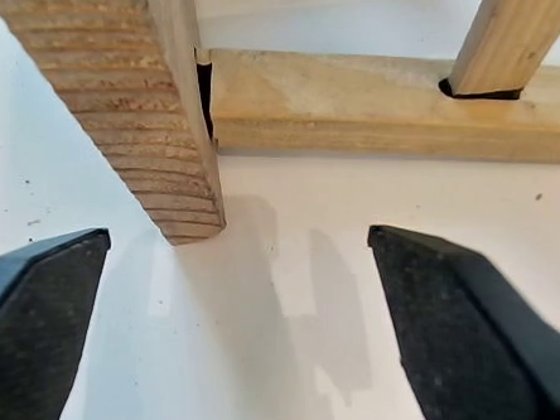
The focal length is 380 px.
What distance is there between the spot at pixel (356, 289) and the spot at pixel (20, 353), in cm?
10.4
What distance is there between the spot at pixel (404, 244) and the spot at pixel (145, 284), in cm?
9.1
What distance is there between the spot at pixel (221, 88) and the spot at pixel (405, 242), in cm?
8.3
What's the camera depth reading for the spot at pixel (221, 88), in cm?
13.3
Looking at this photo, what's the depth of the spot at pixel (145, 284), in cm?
13.5
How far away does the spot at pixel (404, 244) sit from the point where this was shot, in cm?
8.8
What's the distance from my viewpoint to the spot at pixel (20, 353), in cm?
6.1
